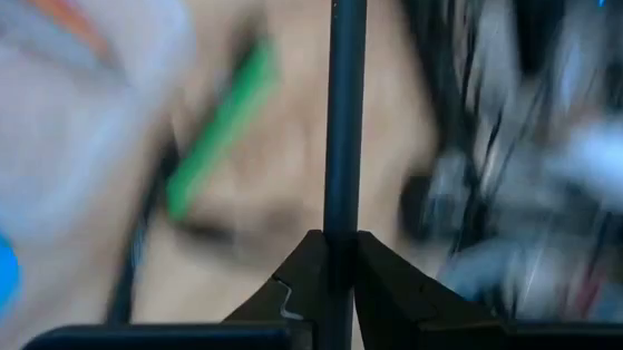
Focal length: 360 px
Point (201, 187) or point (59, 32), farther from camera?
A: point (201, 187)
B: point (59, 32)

A

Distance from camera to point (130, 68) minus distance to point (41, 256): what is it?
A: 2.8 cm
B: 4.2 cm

A

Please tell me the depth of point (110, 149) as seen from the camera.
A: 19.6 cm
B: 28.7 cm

A

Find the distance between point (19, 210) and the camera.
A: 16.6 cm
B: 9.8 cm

A

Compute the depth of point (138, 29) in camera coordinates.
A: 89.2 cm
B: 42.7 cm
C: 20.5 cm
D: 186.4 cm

C

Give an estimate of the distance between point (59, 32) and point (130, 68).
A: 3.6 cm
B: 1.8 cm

A

